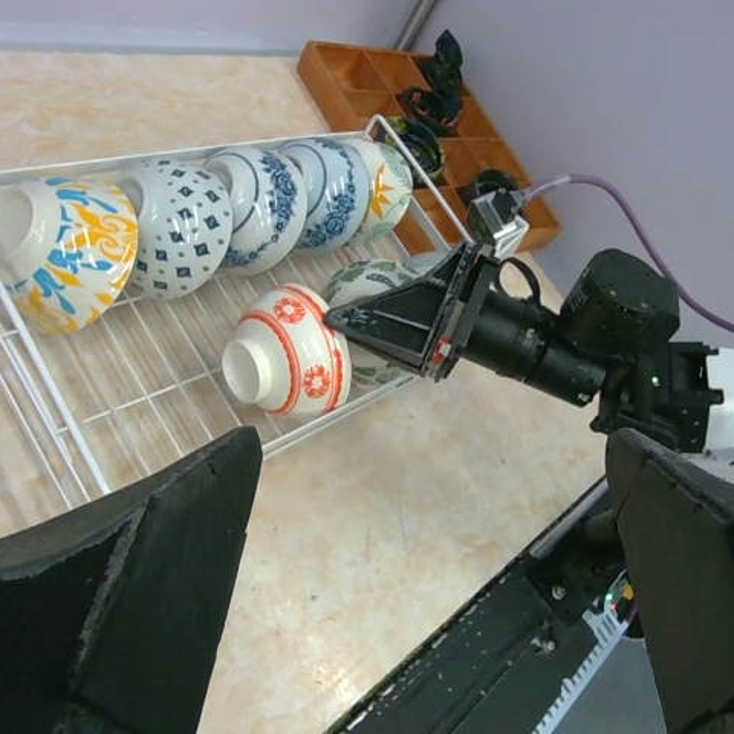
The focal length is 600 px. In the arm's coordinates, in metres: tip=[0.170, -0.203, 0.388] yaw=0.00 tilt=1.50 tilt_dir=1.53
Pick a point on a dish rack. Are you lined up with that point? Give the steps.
Dish rack: at (113, 398)
Where the gripper would land, going straight down: (183, 664)
Offset right in the picture ≈ -0.103 m
Offset up in the picture ≈ 0.189 m
Picture right, in the arm's axes = (cos(yaw), sin(yaw)) = (cos(0.00), sin(0.00)) = (1.000, 0.000)
Picture up, in the arm's axes = (-sin(yaw), cos(yaw)) = (0.000, 1.000)
Move = offset right × picture right + offset up × picture up = -0.103 × (1.000, 0.000) + 0.189 × (0.000, 1.000) = (-0.103, 0.189) m
Goal = tip + move = (0.170, -0.203) + (-0.103, 0.189) = (0.067, -0.014) m
Length of the move = √((-0.103)² + 0.189²) = 0.215 m
Lined up (within 0.02 m)? 0.215 ≥ 0.02, so no
